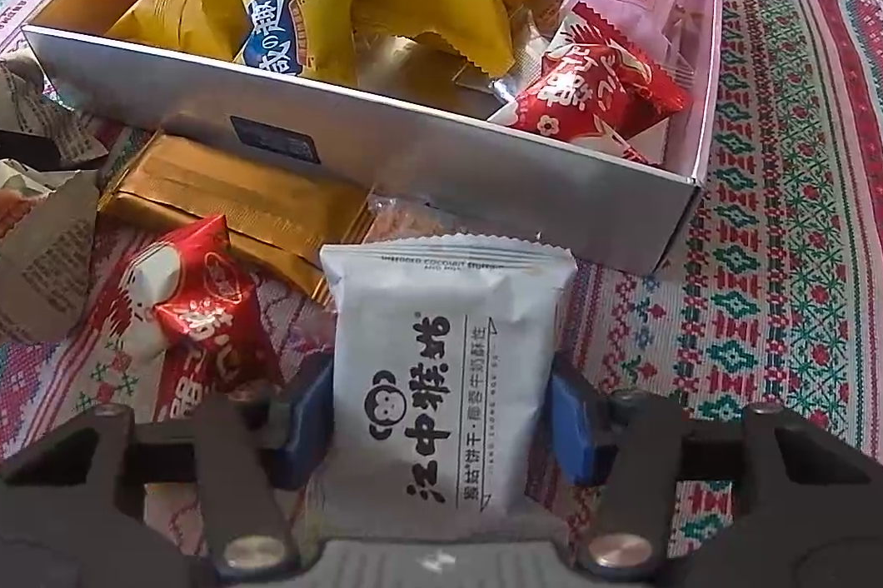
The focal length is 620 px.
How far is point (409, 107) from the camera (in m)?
0.159
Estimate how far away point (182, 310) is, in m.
0.139
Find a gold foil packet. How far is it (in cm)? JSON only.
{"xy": [281, 216], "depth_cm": 18.5}
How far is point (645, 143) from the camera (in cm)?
17.8
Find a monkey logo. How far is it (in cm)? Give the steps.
Position in the image: (383, 404)
Edges: (371, 436), (395, 382)
Size in the image = √((395 - 371)² + (436 - 382)²) = 59 px
True size ≈ 1.2 cm
Depth = focal length × true size / size in the image = 620 × 1.2 / 59 = 12.6 cm
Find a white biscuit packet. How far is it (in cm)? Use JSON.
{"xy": [448, 325], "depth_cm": 12.5}
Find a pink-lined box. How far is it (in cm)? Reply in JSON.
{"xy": [619, 212], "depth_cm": 16.2}
